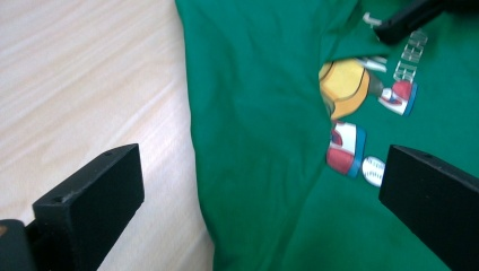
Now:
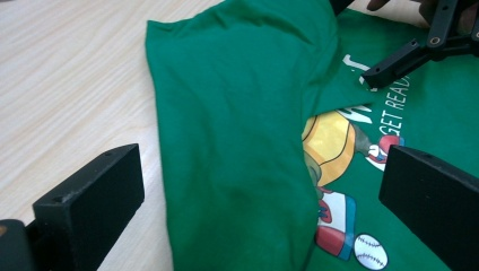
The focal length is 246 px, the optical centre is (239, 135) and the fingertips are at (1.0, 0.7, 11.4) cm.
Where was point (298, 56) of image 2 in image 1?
[319, 4]
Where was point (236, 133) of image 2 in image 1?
[258, 65]
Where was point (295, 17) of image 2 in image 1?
out of view
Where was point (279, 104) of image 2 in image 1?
[299, 46]
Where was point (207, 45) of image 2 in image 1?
out of view
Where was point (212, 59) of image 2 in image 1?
[238, 2]
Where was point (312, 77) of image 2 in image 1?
[331, 25]
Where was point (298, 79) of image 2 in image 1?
[318, 26]
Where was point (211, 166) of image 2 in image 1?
[234, 89]
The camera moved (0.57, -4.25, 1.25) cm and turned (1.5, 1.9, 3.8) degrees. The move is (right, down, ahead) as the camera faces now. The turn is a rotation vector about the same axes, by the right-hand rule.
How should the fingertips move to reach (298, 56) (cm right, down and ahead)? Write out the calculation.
Match in image 1: (319, 4)
Lens distortion: small
Corrected for the turn = (319, 4) rotated by (-1.5, -1.9, -3.8) degrees = (301, 9)
Shift in y = 9 - 56 = -47 px
Pixels from centre = 9 - 135 = -126 px
Depth = (focal length * move down - pixels from centre * move ahead) / shift = (246 * (-4.25) - (-126) * 1.25) / (-47) = (-1045.5 - (-157.5)) / (-47) = -888 / (-47) = 18.9 cm
Right of the camera = (x - centre x) * depth / focal length = (298 - 239) * 18.9 / 246 = 4.5 cm
Down from the camera = (y - centre y) * depth / focal length = (56 - 135) * 18.9 / 246 = -6.1 cm
Offset = (right, down, depth) - fingertips = (4.5, -6.1, 18.9) - (1.0, 0.7, 11.4) = (3.5, -6.8, 7.5) cm
Would the fingertips close on that exact spot? no
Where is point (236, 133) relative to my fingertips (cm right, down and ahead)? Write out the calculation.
Match in image 1: (258, 65)
Lens distortion: small
Corrected for the turn = (258, 65) rotated by (-1.5, -1.9, -3.8) degrees = (245, 71)
Shift in y = 71 - 133 = -62 px
Pixels from centre = 71 - 135 = -64 px
Depth = (focal length * move down - pixels from centre * move ahead) / shift = (246 * (-4.25) - (-64) * 1.25) / (-62) = (-1045.5 - (-80)) / (-62) = -965.5 / (-62) = 15.6 cm
Right of the camera = (x - centre x) * depth / focal length = (236 - 239) * 15.6 / 246 = -0.2 cm
Down from the camera = (y - centre y) * depth / focal length = (133 - 135) * 15.6 / 246 = -0.1 cm
Offset = (right, down, depth) - fingertips = (-0.2, -0.1, 15.6) - (1.0, 0.7, 11.4) = (-1.2, -0.8, 4.2) cm
Would the fingertips close on that exact spot? no
